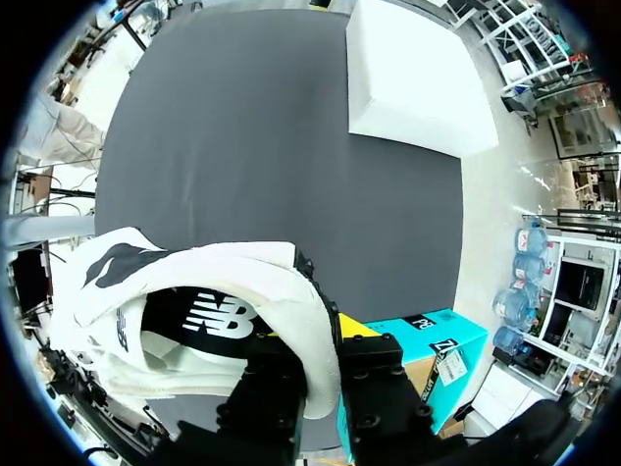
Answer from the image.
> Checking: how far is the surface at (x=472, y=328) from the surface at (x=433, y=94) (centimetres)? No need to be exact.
46
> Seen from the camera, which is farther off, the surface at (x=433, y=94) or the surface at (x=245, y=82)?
surface at (x=245, y=82)
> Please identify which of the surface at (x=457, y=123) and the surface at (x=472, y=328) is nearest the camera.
surface at (x=457, y=123)
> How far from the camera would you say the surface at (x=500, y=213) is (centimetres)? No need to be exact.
132
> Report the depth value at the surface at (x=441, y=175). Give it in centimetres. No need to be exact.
40
